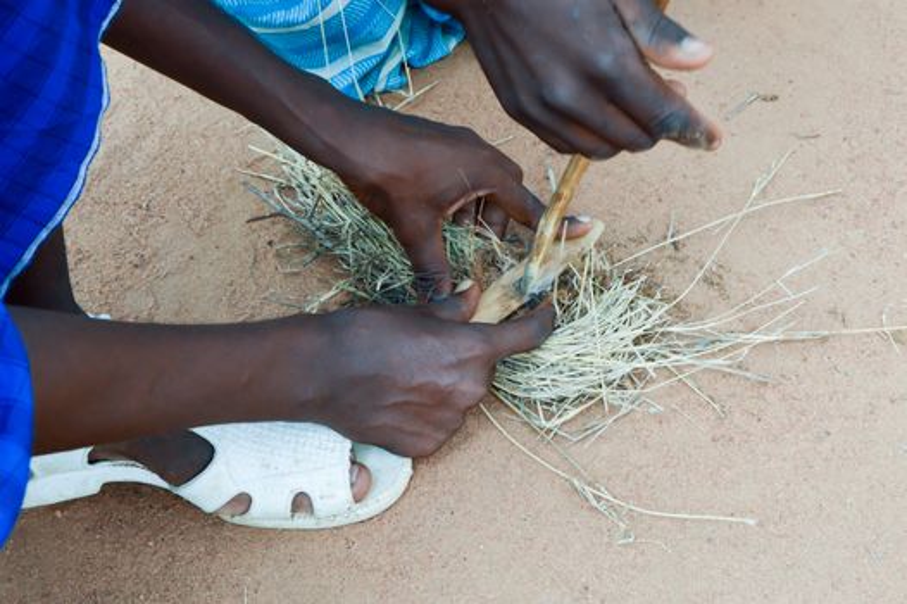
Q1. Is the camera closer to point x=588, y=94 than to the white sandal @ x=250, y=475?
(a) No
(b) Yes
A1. b

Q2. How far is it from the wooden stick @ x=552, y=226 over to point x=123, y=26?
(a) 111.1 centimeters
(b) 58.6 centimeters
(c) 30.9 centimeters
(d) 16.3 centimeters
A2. c

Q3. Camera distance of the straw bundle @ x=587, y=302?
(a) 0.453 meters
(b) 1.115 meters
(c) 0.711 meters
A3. b

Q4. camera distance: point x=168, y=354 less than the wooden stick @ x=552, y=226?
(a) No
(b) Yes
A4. b

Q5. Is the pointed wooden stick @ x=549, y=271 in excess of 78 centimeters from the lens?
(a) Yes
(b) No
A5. a

